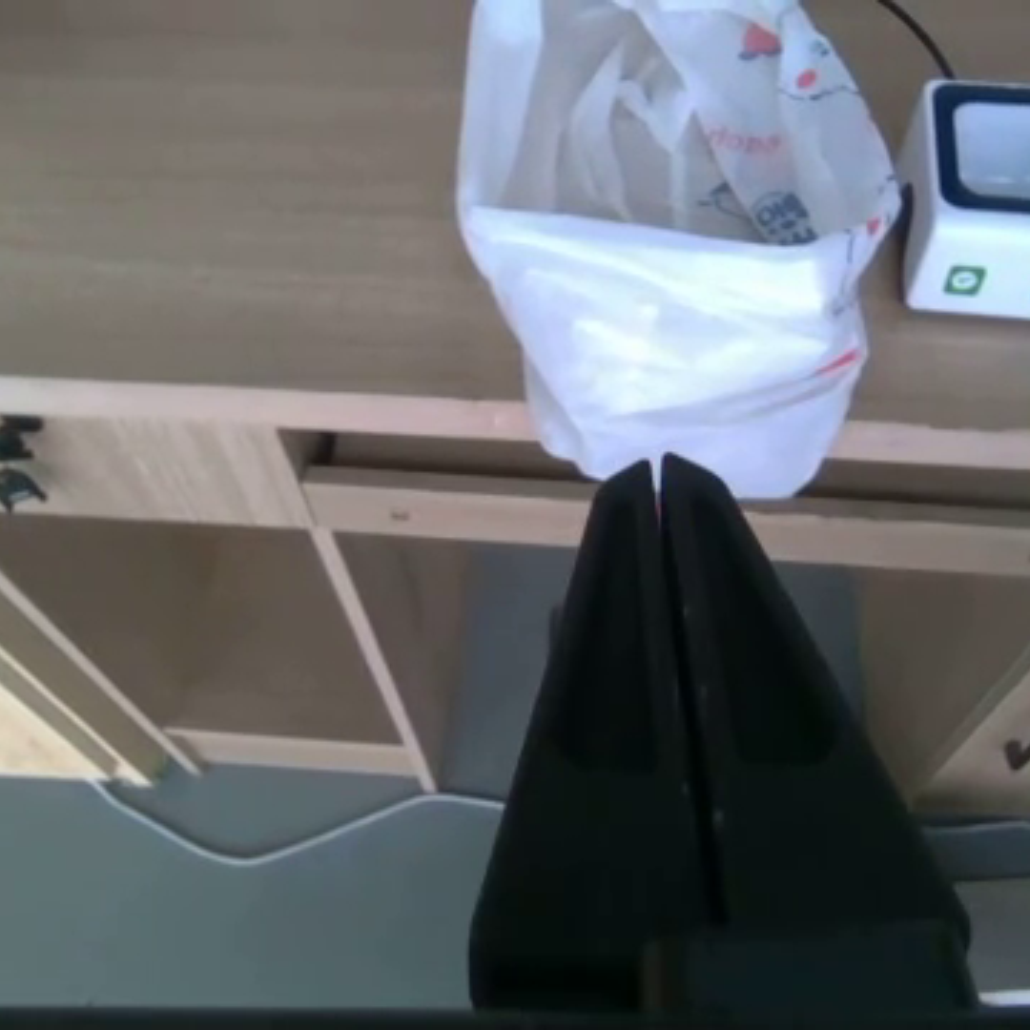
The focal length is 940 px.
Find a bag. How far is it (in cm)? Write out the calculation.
Pixel: (665, 258)
Edge pixels: (467, 250), (876, 250)
Span in pixels = 876 - 467 = 409 px
True span ≈ 16.4 cm
Distance = focal length * true span / span in pixels = 940 * 16.4 / 409 = 37.7 cm
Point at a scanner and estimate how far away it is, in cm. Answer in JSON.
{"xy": [1022, 195], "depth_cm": 43.7}
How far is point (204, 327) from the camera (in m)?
0.466
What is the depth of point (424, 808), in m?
1.025
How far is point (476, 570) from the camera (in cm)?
117.8
